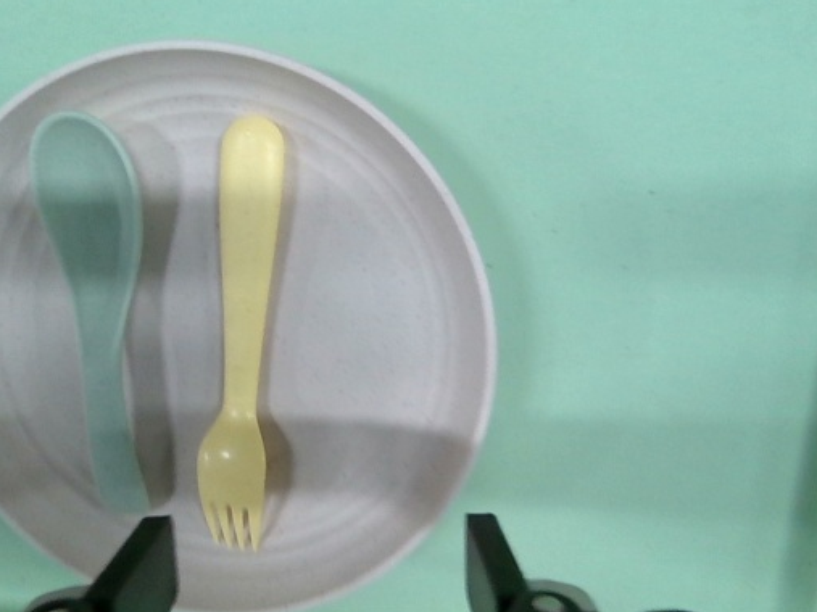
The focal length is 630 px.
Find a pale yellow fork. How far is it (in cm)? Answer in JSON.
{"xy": [231, 459], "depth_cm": 22.6}
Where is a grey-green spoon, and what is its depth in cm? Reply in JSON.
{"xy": [84, 174], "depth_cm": 20.4}
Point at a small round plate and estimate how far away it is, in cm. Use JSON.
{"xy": [381, 351], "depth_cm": 22.5}
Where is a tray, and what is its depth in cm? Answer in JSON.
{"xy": [635, 102], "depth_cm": 20.0}
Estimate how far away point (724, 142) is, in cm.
19.9
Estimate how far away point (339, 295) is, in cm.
22.3
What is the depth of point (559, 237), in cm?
21.1
